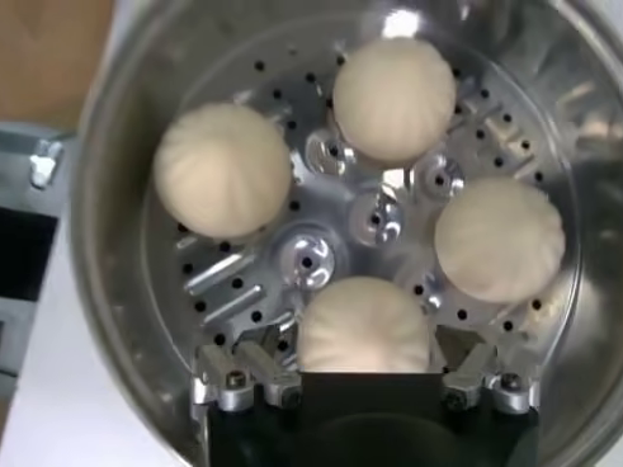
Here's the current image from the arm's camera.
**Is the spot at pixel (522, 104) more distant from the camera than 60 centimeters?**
no

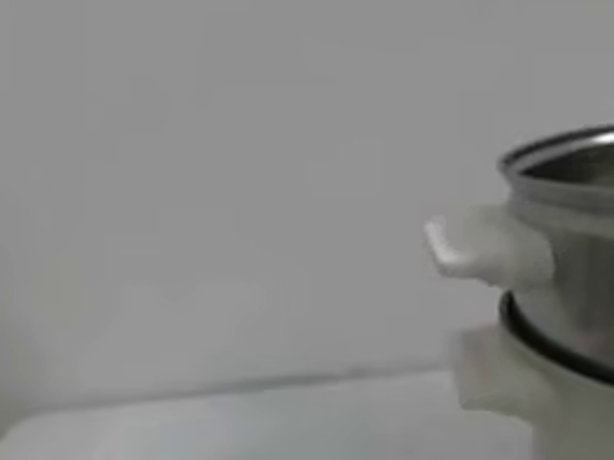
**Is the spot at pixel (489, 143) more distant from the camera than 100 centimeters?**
no

